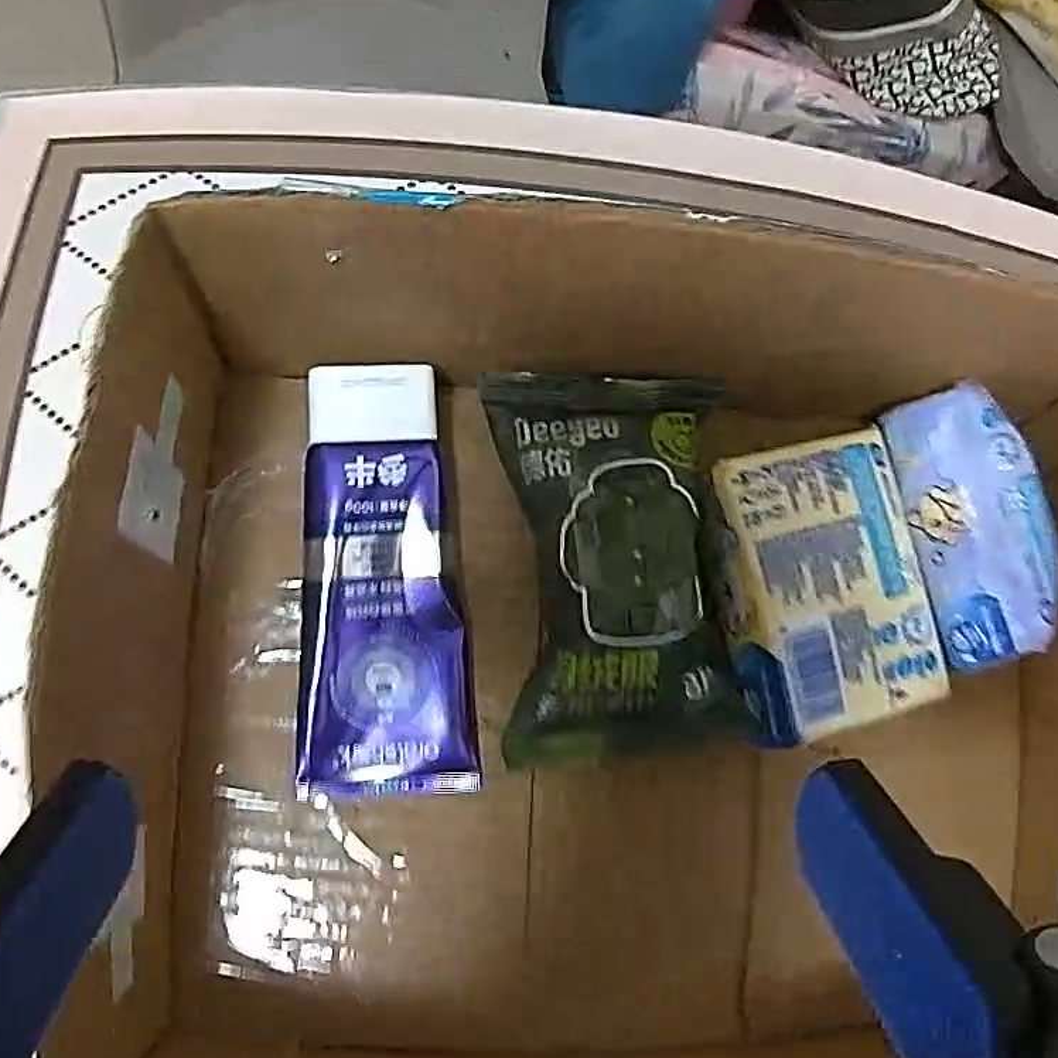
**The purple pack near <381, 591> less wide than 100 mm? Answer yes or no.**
Yes.

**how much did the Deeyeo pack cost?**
Can't tell the price from this photo.

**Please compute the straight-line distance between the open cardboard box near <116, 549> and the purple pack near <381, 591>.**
87 mm.

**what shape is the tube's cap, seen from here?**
roughly rectangular

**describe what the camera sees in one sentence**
An open cardboard box holding a purple tube with a white cap, a dark green Deeyeo pack and a couple of yellow and light purple packs, with two blue gripper fingers at the bottom edges.

